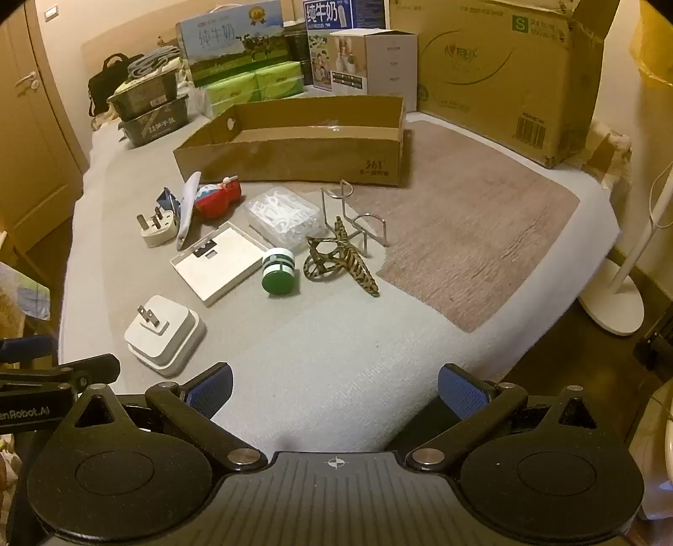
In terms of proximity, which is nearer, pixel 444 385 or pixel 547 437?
pixel 547 437

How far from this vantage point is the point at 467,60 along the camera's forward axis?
0.412 metres

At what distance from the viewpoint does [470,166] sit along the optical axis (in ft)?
1.377

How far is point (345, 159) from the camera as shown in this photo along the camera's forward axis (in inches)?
14.62

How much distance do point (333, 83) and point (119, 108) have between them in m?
0.554

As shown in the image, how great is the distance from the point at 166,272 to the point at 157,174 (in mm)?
309

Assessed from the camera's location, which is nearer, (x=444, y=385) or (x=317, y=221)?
(x=444, y=385)

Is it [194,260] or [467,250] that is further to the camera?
[194,260]

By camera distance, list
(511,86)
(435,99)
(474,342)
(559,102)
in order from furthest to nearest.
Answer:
(435,99), (511,86), (559,102), (474,342)

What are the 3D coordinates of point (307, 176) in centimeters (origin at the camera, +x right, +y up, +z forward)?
(-3.8, 15.4, 40.3)

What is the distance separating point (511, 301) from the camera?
0.268m

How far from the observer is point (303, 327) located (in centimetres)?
26.3

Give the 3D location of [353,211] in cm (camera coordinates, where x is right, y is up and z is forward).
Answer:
(2.1, 9.4, 36.2)

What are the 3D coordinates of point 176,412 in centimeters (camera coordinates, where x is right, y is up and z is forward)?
(-4.2, -3.2, 7.1)

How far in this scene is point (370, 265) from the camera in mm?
304

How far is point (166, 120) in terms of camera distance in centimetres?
64.7

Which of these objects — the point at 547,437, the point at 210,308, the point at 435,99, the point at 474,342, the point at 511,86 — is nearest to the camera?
the point at 547,437

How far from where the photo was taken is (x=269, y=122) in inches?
21.72

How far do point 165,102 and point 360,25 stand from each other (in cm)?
52.1

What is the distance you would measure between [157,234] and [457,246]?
1.161 feet

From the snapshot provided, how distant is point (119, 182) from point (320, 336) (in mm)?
585

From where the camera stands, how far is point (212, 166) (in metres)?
0.413

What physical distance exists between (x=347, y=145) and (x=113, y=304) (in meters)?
0.339
